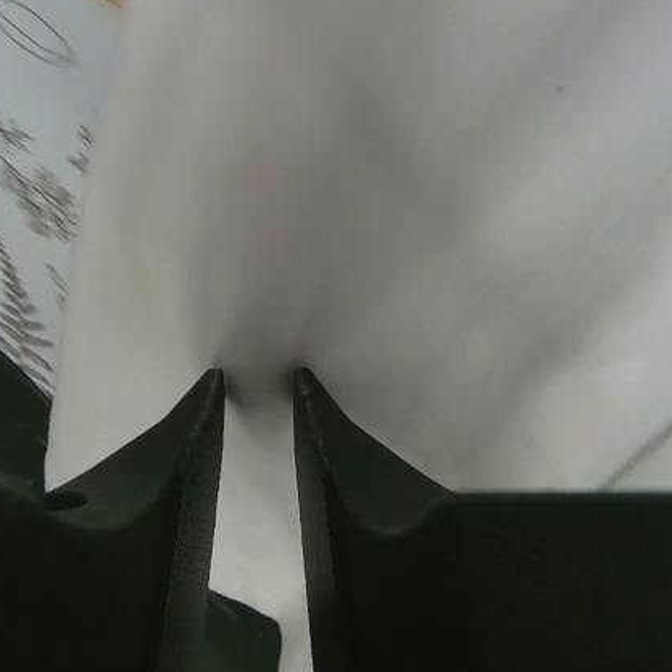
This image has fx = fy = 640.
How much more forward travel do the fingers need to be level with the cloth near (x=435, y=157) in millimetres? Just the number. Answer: 15
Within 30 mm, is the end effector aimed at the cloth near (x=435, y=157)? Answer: nope
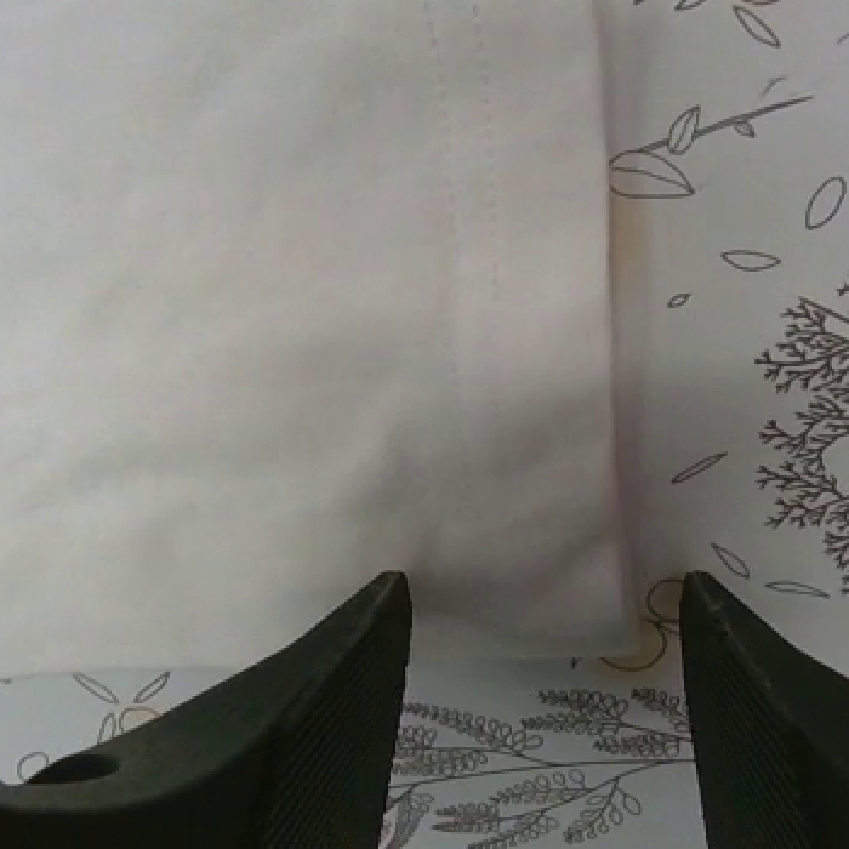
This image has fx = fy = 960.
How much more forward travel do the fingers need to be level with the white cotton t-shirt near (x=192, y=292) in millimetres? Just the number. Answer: 27
